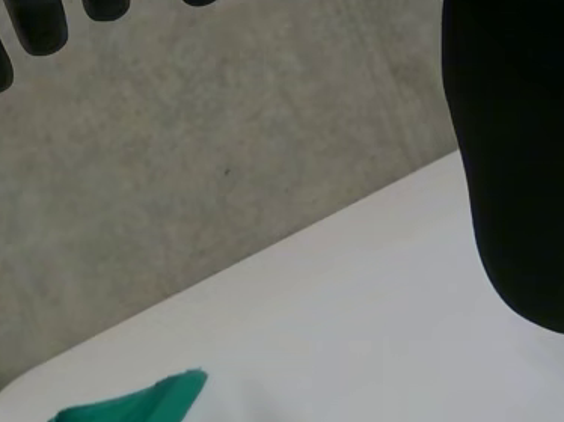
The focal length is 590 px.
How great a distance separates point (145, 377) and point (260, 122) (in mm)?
313

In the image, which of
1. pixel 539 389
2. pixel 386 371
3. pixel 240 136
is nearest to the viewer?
pixel 539 389

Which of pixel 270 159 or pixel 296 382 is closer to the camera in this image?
pixel 296 382

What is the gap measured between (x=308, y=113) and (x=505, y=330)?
1.290 ft

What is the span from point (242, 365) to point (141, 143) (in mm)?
307

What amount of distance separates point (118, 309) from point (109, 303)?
0.01 m

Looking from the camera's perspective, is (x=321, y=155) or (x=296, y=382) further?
(x=321, y=155)

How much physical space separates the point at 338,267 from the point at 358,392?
20.2 centimetres

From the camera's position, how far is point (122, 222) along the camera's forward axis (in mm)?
654

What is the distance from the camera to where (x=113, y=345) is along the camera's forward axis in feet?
1.99

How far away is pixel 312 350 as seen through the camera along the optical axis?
0.42m

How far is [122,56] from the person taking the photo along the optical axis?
0.62 meters

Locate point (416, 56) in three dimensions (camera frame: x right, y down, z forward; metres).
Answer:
(0.152, -0.177, 0.701)

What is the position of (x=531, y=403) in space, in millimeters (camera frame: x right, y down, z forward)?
(115, 90, 285)

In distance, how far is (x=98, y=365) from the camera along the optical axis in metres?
0.57

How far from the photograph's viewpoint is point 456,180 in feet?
2.06

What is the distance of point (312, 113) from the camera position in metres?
0.68

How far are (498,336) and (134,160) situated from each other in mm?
433

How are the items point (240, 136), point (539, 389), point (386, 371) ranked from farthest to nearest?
1. point (240, 136)
2. point (386, 371)
3. point (539, 389)

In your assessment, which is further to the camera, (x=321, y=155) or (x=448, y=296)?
(x=321, y=155)

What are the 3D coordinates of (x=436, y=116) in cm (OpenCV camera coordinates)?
(17.9, -11.0, 71.9)

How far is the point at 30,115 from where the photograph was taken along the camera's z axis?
0.61m

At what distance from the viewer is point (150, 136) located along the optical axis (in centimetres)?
64.6
